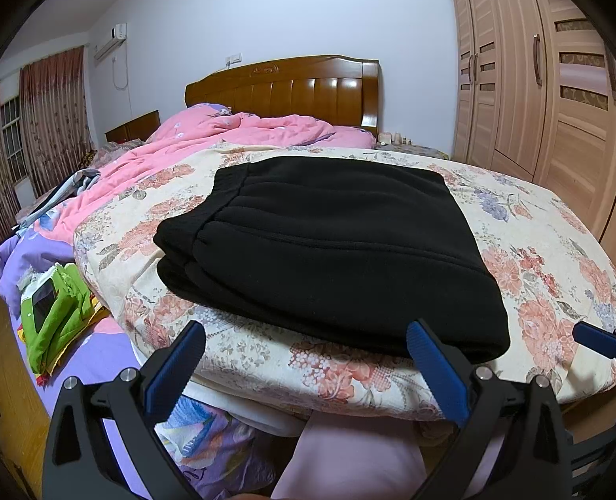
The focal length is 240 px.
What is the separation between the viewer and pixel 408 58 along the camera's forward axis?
1.31 metres

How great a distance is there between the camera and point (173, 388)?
0.230 feet

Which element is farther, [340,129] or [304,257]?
[340,129]

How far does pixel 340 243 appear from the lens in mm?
169

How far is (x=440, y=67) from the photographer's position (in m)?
1.25

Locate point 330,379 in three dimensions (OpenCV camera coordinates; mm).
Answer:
(16, 92, 157)

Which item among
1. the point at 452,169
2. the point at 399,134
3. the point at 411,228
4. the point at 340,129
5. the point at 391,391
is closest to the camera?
the point at 391,391

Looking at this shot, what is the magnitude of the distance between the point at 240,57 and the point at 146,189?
79.79 inches

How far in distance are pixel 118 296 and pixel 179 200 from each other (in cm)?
23.4

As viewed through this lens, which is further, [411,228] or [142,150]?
[142,150]

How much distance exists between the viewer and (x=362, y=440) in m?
0.20

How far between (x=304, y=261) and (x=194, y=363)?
98 mm

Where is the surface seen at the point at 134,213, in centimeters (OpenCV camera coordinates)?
(-33.1, -7.2, 37.8)

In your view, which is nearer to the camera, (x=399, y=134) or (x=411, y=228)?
(x=411, y=228)

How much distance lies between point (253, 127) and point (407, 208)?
4.726 feet

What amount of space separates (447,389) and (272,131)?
139.4cm

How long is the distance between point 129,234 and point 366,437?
43.6 centimetres

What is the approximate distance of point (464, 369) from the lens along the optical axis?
0.223 ft

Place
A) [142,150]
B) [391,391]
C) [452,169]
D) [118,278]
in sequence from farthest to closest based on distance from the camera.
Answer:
[142,150]
[452,169]
[118,278]
[391,391]

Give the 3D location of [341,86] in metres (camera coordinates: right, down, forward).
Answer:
(0.249, -1.222, 1.521)

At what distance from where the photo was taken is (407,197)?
0.25 metres

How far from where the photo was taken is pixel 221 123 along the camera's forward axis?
135.4 cm

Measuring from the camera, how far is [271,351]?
0.18 metres
